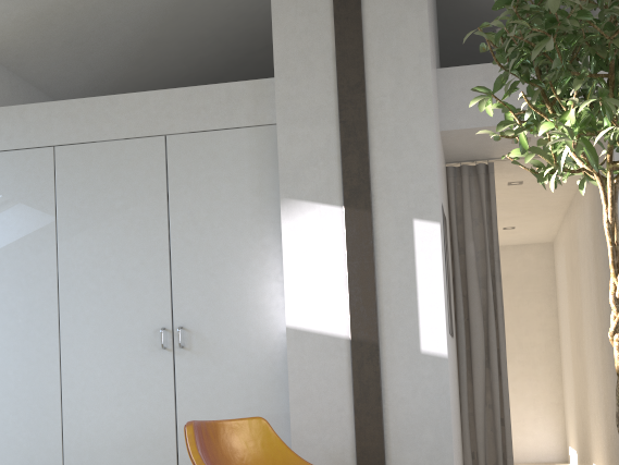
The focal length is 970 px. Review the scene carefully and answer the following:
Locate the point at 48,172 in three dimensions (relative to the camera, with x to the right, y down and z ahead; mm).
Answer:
(-1439, -325, 5383)

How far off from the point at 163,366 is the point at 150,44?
2343 mm

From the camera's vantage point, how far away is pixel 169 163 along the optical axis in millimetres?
5262

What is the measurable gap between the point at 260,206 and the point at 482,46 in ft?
8.64

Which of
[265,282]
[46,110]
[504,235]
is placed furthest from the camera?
[504,235]

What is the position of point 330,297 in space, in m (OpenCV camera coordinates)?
(0.10, 0.33, 4.84)

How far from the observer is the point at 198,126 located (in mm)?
5265

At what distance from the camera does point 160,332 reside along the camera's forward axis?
5.12 metres

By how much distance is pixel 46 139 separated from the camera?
5.41 m

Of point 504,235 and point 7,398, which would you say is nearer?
point 7,398

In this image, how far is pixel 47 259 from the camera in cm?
530

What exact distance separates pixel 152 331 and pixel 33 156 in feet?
3.95

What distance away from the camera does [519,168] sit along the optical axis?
22.1ft

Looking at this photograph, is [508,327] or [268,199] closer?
[268,199]

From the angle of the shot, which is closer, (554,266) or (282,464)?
(282,464)

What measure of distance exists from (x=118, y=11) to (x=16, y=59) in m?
0.67

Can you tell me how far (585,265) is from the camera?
721 centimetres

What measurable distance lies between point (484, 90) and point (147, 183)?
2971 mm

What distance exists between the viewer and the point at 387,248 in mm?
4824

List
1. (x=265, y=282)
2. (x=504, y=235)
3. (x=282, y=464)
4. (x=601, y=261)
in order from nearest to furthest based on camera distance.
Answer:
(x=282, y=464) < (x=265, y=282) < (x=601, y=261) < (x=504, y=235)

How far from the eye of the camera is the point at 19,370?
523 centimetres

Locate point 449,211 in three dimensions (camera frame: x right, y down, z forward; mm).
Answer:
(928, -132, 6428)

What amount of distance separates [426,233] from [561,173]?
79.6 inches
